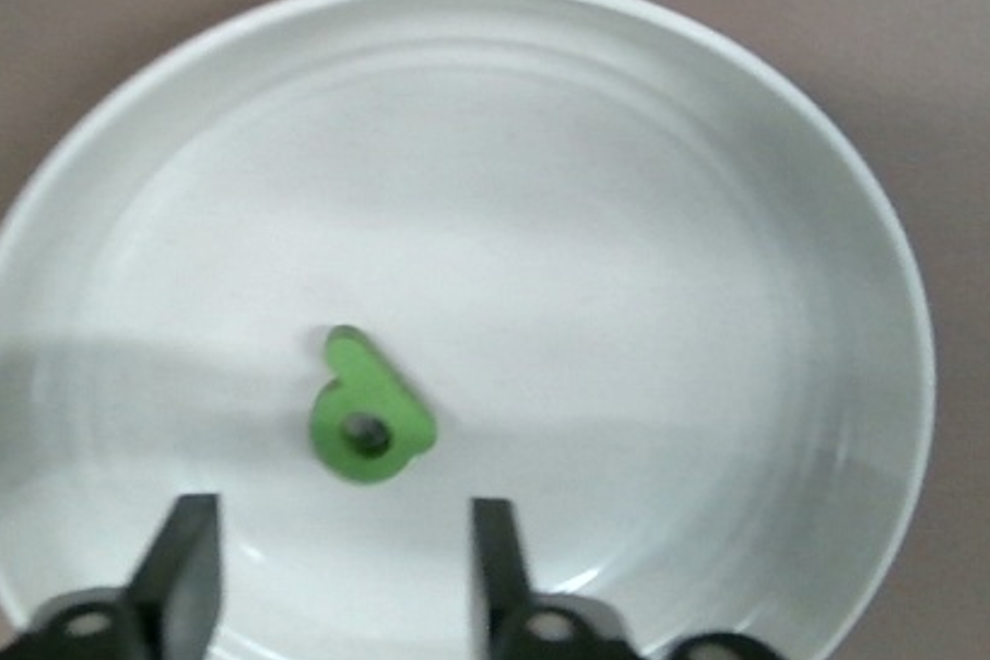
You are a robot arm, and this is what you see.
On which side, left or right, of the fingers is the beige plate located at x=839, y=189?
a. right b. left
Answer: a
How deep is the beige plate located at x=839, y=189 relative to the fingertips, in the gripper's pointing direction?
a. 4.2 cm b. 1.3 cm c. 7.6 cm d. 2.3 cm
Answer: d
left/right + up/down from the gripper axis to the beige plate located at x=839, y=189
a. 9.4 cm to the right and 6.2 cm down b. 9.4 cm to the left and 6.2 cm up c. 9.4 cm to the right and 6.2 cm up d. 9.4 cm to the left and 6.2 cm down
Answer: c
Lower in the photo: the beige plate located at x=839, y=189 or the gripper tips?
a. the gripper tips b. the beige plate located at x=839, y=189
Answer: a
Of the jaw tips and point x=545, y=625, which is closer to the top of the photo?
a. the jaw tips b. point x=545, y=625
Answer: a
